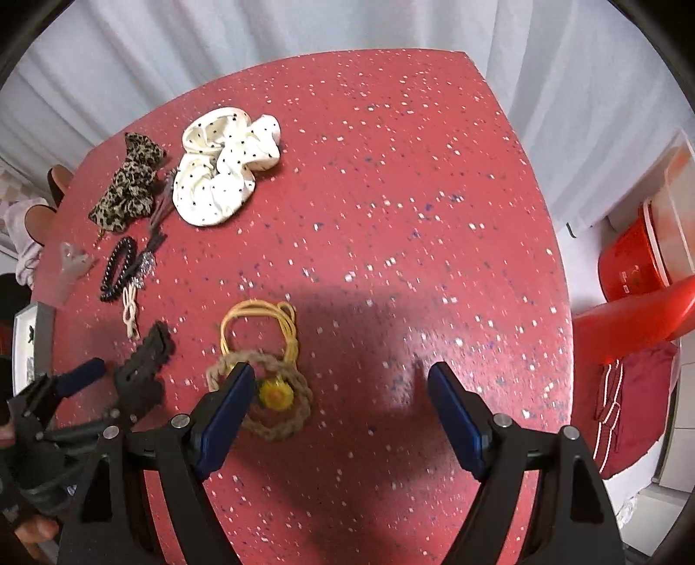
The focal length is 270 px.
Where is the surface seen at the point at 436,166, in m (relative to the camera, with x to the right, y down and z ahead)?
(0.069, -0.094, 0.168)

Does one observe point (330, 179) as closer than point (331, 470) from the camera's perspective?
No

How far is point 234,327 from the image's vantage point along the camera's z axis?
0.16m

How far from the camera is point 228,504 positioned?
126 millimetres

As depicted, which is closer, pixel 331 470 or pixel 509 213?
pixel 331 470

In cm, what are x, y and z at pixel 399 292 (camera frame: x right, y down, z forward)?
(3.3, -0.2, 14.8)

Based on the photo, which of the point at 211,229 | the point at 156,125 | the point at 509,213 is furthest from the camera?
the point at 156,125

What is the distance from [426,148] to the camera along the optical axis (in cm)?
17.4

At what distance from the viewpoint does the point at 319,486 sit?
4.91 inches

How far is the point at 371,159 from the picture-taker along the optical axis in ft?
0.58

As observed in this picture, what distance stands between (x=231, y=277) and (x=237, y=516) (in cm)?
16.4

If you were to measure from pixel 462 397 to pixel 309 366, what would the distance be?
8.8cm

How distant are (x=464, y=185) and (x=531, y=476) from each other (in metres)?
0.20

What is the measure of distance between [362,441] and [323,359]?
5.1 centimetres

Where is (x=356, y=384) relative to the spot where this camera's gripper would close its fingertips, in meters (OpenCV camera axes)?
(0.008, 0.010, 0.009)

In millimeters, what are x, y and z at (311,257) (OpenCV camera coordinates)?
(-18, -24, 161)

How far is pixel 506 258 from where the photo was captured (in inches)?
5.68

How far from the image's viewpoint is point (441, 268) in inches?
5.86

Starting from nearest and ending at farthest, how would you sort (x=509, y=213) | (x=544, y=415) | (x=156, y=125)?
(x=544, y=415) < (x=509, y=213) < (x=156, y=125)

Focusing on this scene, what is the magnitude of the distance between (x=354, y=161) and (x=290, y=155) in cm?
5.2

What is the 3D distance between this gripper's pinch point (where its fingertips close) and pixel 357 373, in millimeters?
14

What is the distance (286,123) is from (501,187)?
188 mm

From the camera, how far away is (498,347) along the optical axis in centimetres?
13.2

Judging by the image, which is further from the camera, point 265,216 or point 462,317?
point 265,216

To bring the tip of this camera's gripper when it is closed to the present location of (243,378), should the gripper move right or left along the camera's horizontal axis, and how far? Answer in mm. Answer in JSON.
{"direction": "left", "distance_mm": 40}

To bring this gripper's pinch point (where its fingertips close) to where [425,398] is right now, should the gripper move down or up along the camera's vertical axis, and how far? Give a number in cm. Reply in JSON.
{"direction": "down", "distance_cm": 1.8}

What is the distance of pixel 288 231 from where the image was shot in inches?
6.64
